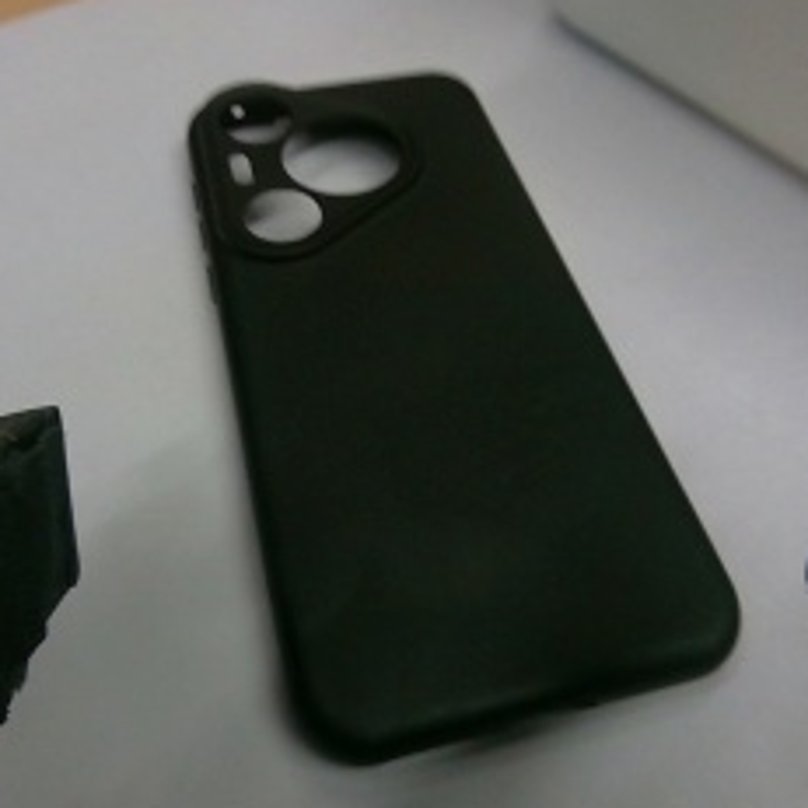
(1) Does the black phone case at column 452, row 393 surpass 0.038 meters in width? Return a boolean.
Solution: true
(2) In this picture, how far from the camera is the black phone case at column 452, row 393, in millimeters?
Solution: about 148 millimeters
